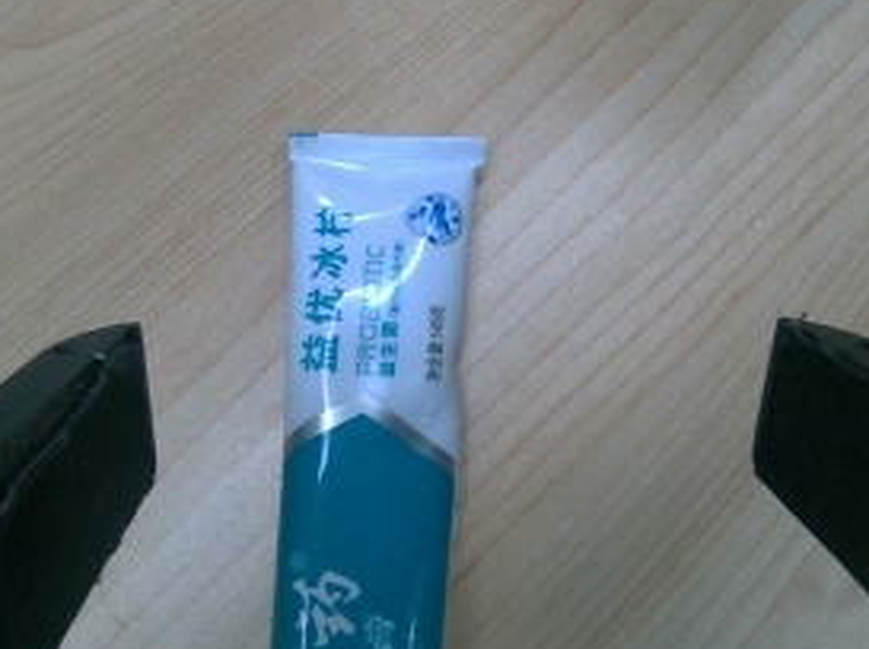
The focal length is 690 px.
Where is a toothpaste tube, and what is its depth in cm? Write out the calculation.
Location: (383, 189)
Opposite edges: (286, 411), (461, 418)
Size in the image = √((461 - 286)² + (418 - 411)²) = 175 px
Real size ≈ 3.6 cm
Depth = focal length × real size / size in the image = 690 × 3.6 / 175 = 14.2 cm
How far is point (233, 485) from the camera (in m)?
0.157
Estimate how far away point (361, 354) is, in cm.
14.3
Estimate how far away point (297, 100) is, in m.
0.176
